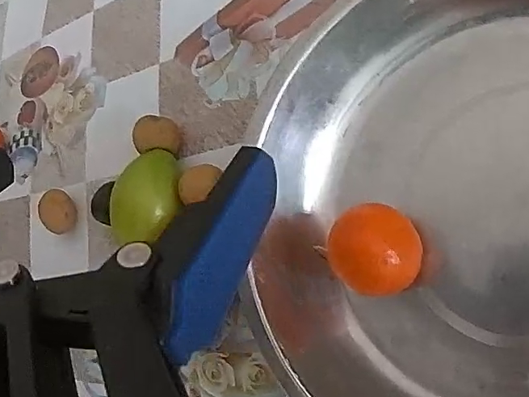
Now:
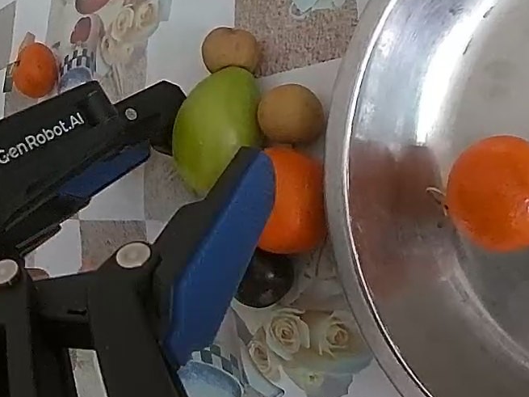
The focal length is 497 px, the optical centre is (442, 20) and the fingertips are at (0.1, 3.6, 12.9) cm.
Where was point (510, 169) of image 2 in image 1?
[375, 229]
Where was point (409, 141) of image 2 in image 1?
[298, 209]
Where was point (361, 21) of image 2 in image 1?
[256, 110]
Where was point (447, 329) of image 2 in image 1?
[344, 366]
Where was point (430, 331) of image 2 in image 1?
[331, 368]
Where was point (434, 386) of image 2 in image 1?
out of view
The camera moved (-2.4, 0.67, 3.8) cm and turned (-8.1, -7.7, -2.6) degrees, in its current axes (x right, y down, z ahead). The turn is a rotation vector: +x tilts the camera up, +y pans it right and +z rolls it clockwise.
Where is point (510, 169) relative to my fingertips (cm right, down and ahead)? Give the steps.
In image 1: (375, 229)
Lens distortion: too large to triangulate
Depth by eye ≈ 14.1 cm
Right of the camera ≈ 2.0 cm
Down from the camera ≈ 4.4 cm
Offset = (right, down, depth) - fingertips = (2.0, 4.4, 14.1) - (0.1, 3.6, 12.9) = (1.9, 0.8, 1.2) cm
Is that point where the fingertips would close? maybe
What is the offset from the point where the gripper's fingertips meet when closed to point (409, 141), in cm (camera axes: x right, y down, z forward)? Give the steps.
In image 1: (298, 209)
Lens distortion: too large to triangulate
Depth by eye ≈ 17.2 cm
Right of the camera = (x - centre x) × depth / focal length = (409 - 442) × 17.2 / 497 = -1.1 cm
Down from the camera = (y - centre y) × depth / focal length = (141 - 20) × 17.2 / 497 = 4.2 cm
Offset = (right, down, depth) - fingertips = (-1.1, 4.2, 17.2) - (0.1, 3.6, 12.9) = (-1.2, 0.6, 4.3) cm
Is that point where the fingertips would close? no
